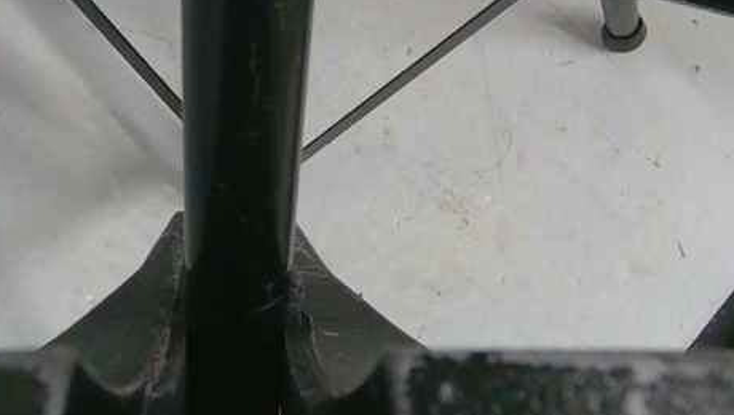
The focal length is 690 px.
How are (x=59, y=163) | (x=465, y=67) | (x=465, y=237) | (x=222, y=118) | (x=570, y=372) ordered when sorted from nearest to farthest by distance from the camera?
(x=570, y=372) → (x=222, y=118) → (x=59, y=163) → (x=465, y=237) → (x=465, y=67)

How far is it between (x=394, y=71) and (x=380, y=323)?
0.24 meters

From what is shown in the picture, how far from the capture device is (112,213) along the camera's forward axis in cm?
26.4

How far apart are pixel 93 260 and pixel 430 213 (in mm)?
139

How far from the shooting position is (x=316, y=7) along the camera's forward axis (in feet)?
1.04

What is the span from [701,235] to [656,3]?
118 millimetres

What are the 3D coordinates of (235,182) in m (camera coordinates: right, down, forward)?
(-0.014, -0.003, 0.073)

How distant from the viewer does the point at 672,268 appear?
0.31 metres

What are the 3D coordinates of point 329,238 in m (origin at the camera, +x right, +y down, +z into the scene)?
(-0.016, 0.012, 0.283)

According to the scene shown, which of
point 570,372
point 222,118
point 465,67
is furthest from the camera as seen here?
point 465,67

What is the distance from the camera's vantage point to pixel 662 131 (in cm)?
33.5

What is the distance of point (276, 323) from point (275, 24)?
38mm

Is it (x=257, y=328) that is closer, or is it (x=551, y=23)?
(x=257, y=328)

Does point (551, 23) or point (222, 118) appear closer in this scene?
point (222, 118)

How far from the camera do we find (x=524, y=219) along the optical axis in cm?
30.5

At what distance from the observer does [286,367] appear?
7.1 centimetres

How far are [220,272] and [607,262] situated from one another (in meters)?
0.26

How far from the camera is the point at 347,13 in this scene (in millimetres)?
319

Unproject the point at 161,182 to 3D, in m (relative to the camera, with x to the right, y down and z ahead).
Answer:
(-0.084, -0.010, 0.273)

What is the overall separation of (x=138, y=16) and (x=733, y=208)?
0.28 meters

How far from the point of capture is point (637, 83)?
34.0 centimetres

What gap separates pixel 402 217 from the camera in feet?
0.96

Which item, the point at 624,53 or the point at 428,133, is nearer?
the point at 428,133
